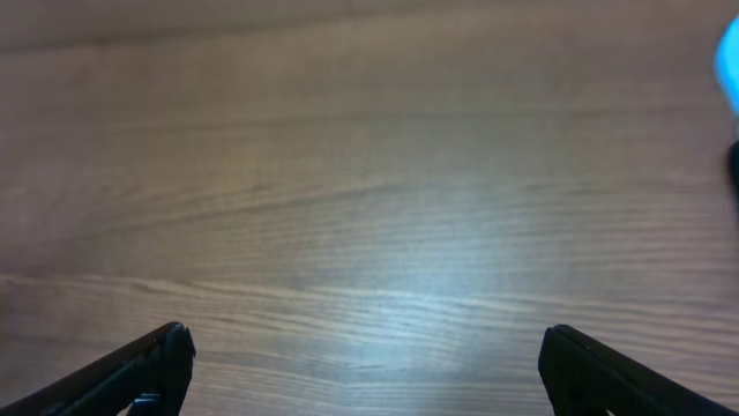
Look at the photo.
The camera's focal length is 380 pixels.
> How much distance lies between point 150,295 and point 312,171, point to point? Measure in centimetres. Just the number.
23.9
> Depth reading at point 59,58? Measure in centimetres. Just the number.
61.3
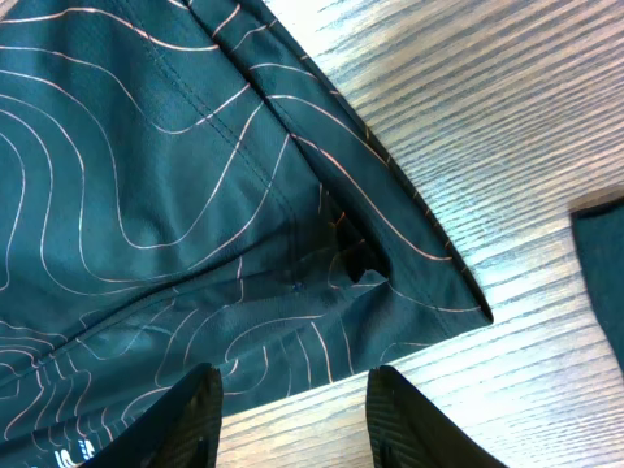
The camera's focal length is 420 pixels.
> How much distance lies between point 590,235 and point 359,397, point to point? Measure in centimetres. Just the number.
13.3
> Depth reading at point 185,181? Measure in centimetres. Just the number.
15.9
